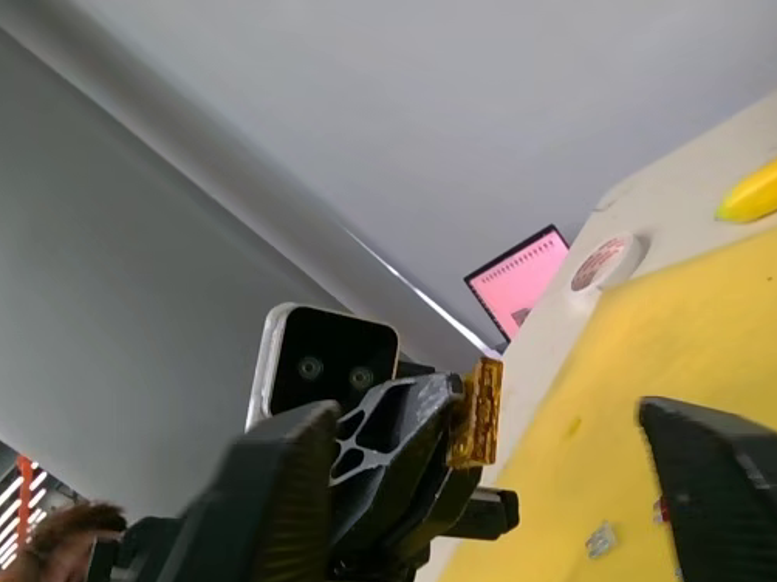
real length of the olive-brown fuse near column 480, row 414	2.1 cm.
the olive-brown fuse near column 480, row 414 z-depth	11.5 cm.
